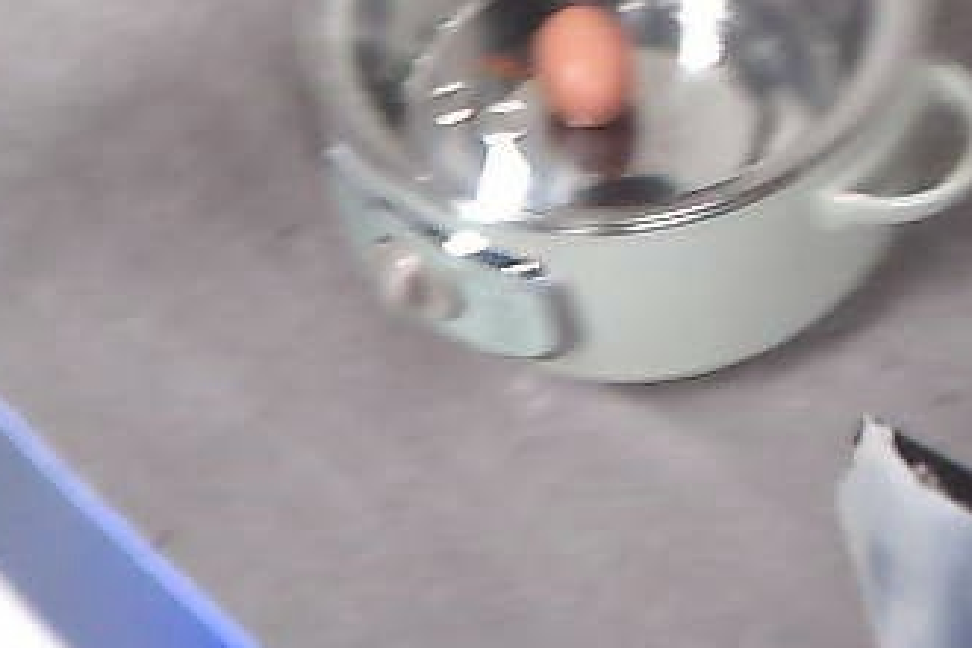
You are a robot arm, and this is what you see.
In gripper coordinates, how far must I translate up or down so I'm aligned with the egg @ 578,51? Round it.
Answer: 6 cm down
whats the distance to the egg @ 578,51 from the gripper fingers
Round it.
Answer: 39 cm
